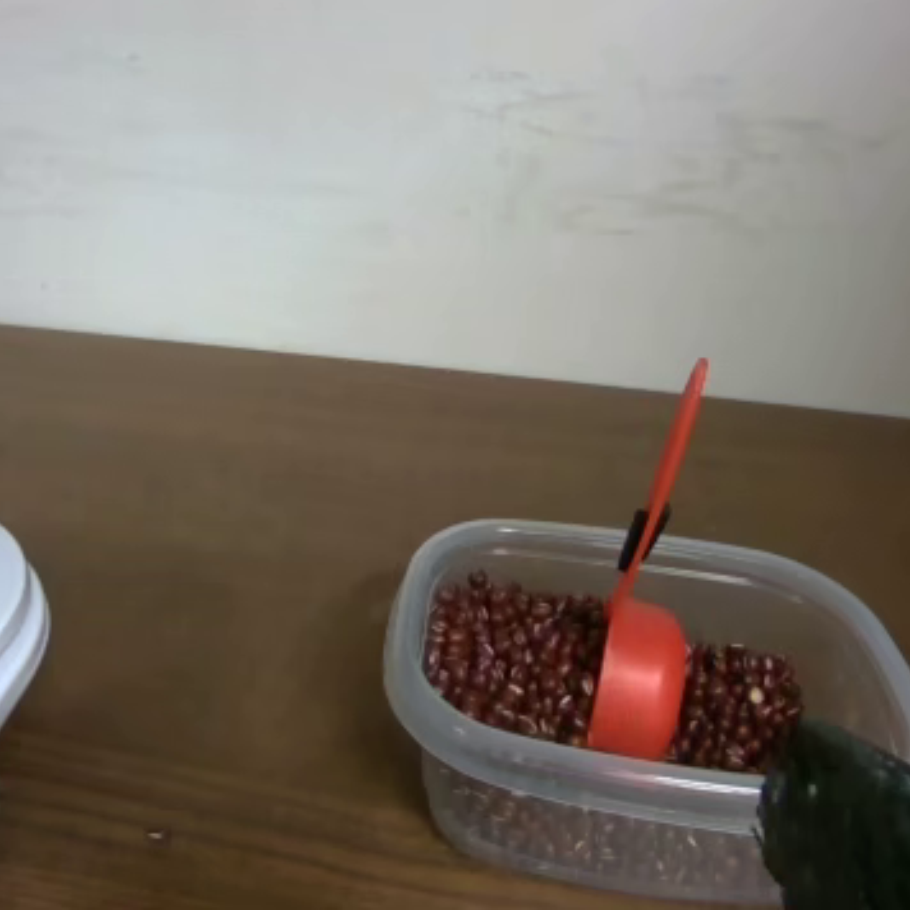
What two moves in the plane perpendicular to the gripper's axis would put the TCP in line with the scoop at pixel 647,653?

Right: 8.5 cm, down: 10.0 cm.

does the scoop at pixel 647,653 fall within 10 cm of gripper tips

No.

